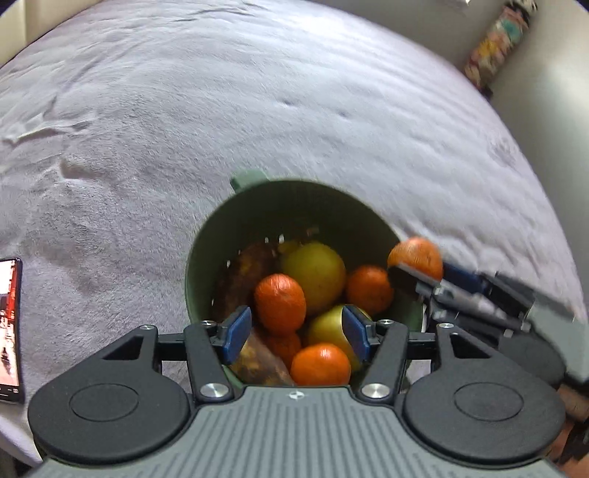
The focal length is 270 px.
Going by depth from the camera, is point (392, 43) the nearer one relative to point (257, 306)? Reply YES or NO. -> NO
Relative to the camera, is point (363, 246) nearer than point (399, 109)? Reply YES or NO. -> YES
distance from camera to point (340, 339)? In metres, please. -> roughly 0.200m
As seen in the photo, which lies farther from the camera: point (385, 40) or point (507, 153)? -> point (385, 40)
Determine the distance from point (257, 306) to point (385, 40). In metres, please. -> roughly 1.222m
